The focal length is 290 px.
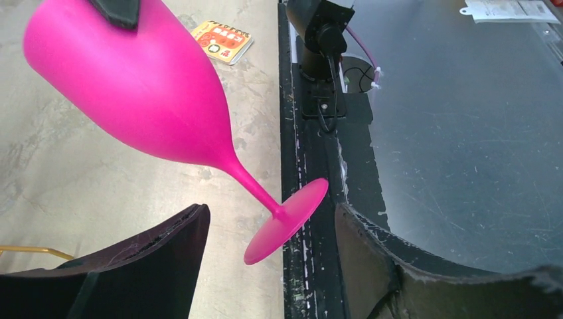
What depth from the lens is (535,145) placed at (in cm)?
43.5

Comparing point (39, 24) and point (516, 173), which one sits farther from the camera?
point (516, 173)

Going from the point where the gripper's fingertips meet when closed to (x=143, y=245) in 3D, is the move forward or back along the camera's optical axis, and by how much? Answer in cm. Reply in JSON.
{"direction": "back", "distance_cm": 6.0}

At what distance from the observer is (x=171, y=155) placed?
167 millimetres

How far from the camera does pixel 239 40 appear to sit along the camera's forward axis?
1.747 ft

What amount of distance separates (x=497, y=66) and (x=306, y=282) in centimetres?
52.5

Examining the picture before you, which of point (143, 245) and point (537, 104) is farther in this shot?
point (537, 104)

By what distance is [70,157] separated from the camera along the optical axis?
0.40m

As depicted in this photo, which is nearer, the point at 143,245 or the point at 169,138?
the point at 143,245

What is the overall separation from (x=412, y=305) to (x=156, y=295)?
75 mm

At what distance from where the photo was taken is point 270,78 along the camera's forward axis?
498mm

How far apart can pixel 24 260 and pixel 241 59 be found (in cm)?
42.1

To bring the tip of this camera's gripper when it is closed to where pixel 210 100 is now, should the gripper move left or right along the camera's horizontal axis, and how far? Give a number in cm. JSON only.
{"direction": "left", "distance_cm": 3.5}

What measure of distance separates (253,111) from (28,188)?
324 millimetres

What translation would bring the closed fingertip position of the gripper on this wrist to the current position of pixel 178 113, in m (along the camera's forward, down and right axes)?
(0.003, -0.051, -0.049)

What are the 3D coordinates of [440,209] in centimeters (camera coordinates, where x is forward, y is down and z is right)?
(37.5, 6.2, 20.5)

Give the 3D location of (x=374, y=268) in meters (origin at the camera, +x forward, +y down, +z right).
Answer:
(0.087, 0.033, 0.027)

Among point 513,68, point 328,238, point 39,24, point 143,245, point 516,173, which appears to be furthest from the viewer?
point 513,68

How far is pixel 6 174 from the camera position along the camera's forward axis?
1.267 ft

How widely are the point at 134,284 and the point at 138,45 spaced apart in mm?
117

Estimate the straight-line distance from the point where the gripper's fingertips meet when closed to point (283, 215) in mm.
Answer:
28

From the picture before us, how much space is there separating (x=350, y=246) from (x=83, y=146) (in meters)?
0.44

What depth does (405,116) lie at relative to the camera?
454 mm

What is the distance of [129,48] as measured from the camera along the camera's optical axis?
0.460 feet

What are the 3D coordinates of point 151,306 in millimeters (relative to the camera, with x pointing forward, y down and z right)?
(86, 44, -41)

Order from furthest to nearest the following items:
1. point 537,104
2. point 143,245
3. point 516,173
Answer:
point 537,104 → point 516,173 → point 143,245

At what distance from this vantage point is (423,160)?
0.41 meters
